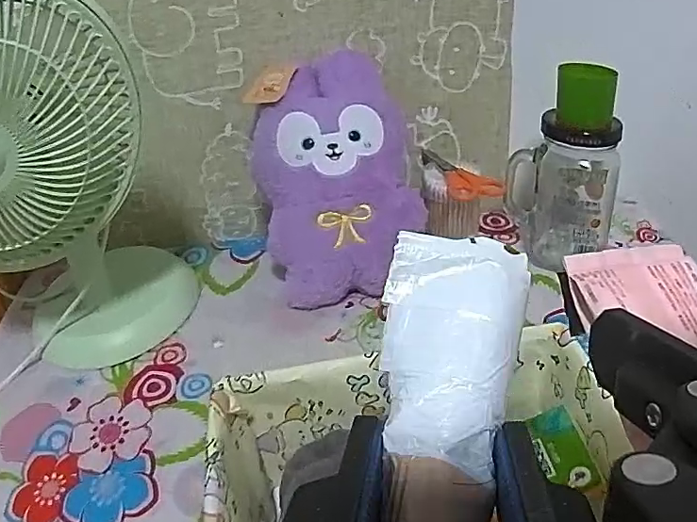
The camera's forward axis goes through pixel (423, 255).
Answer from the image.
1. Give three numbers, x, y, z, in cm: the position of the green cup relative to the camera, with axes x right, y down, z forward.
12.7, -15.6, 45.0
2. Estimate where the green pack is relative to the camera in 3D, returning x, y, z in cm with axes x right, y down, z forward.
6.3, 7.7, 27.7
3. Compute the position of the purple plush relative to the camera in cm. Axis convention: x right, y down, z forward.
-8.2, -8.4, 46.4
